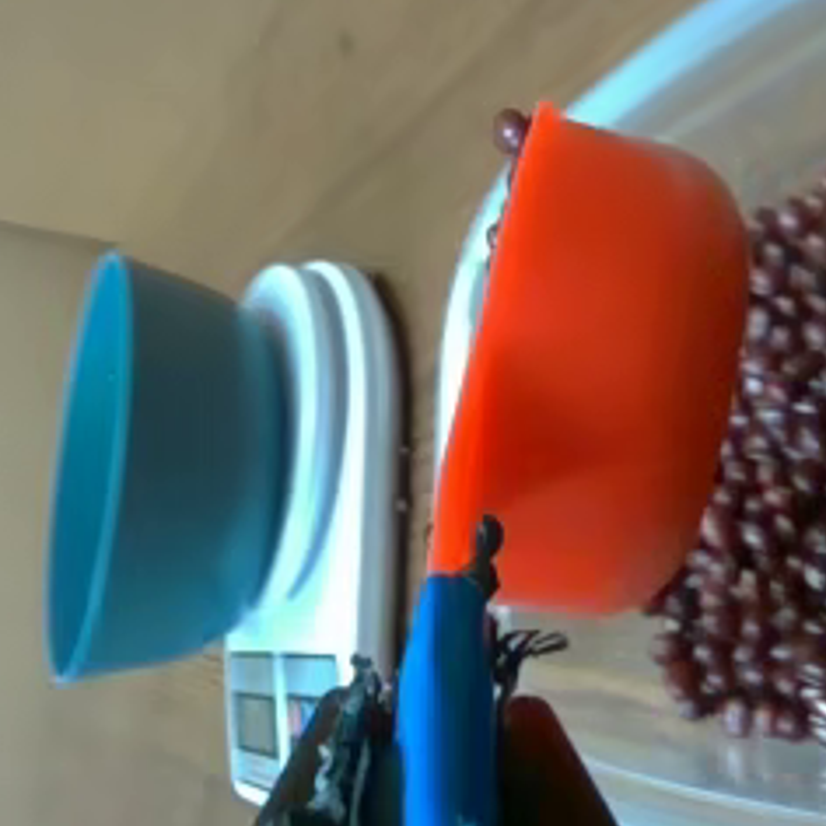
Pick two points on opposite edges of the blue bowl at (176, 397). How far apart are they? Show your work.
Actual size ≈ 13.7 cm
Opposite edges: (148, 663), (194, 284)
Size in pixels = √((194 − 148)² + (663 − 284)²) = 382 px
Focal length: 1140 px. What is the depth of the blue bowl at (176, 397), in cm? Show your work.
Depth = focal length × actual size / size in pixels = 1140 × 13.7 / 382 = 40.9 cm
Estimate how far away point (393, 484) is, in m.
0.412
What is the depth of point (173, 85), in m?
0.818
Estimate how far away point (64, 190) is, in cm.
104.1
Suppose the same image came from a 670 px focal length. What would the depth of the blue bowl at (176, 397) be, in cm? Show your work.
Depth = focal length × actual size / size in pixels = 670 × 13.7 / 382 = 24.0 cm
